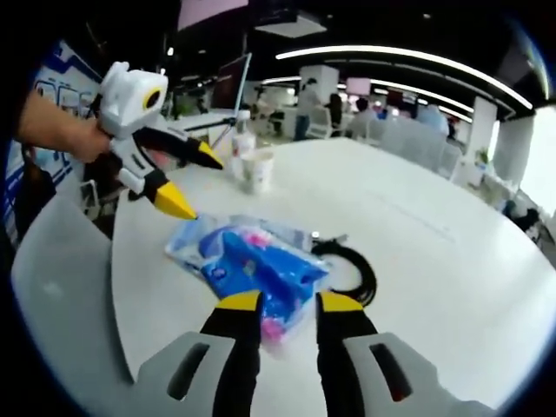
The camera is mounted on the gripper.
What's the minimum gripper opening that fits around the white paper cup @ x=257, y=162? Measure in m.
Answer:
0.060 meters
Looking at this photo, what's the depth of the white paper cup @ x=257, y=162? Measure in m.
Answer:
0.359 meters
